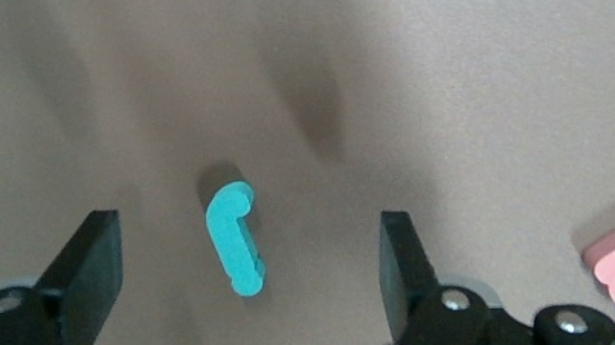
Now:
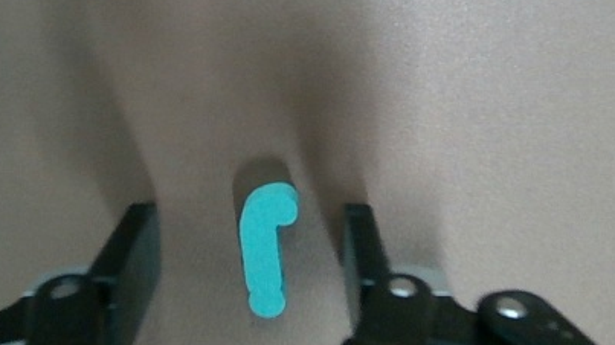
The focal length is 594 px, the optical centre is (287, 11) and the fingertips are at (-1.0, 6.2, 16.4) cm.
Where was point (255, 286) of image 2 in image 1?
[233, 271]
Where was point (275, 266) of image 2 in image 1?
[247, 251]
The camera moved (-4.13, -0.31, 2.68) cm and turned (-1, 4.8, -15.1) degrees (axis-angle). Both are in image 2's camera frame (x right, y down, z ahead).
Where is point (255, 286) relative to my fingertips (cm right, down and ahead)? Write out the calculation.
Same point in image 1: (233, 271)
Lens distortion: small
Corrected for the turn = (233, 271) rotated by (1, -4.8, 15.1) degrees = (118, 233)
Disparity in x = 118 − 255 = -137 px
Pixels from centre = 118 − 287 = -169 px
Depth = (focal length × move right − pixels from centre × move ahead) ÷ disparity = (594 × (-4.13) − (-169) × 2.68) ÷ (-137) = (-2453.22 − (-452.92)) ÷ (-137) = -2000.3 ÷ (-137) = 14.6 cm
Right of the camera = (x − centre x) × depth ÷ focal length = (255 − 287) × 14.6 ÷ 594 = -0.8 cm
Down from the camera = (y − centre y) × depth ÷ focal length = (286 − 11) × 14.6 ÷ 594 = 6.8 cm
From the fingertips = (right, down, depth) − fingertips = (-0.8, 6.8, 14.6) − (-1.0, 6.2, 16.4) = (0.2, 0.6, -1.8) cm
If I closed now, would that point be between the fingertips? yes
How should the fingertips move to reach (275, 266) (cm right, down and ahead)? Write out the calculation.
Same point in image 1: (247, 251)
Lens distortion: small
Corrected for the turn = (247, 251) rotated by (1, -4.8, 15.1) degrees = (137, 217)
Disparity in x = 137 − 275 = -138 px
Pixels from centre = 137 − 287 = -150 px
Depth = (focal length × move right − pixels from centre × move ahead) ÷ disparity = (594 × (-4.13) − (-150) × 2.68) ÷ (-138) = (-2453.22 − (-402)) ÷ (-138) = -2051.22 ÷ (-138) = 14.9 cm
Right of the camera = (x − centre x) × depth ÷ focal length = (275 − 287) × 14.9 ÷ 594 = -0.3 cm
Down from the camera = (y − centre y) × depth ÷ focal length = (266 − 11) × 14.9 ÷ 594 = 6.4 cm
From the fingertips = (right, down, depth) − fingertips = (-0.3, 6.4, 14.9) − (-1.0, 6.2, 16.4) = (0.7, 0.2, -1.5) cm
If I closed now, would that point be between the fingertips? yes
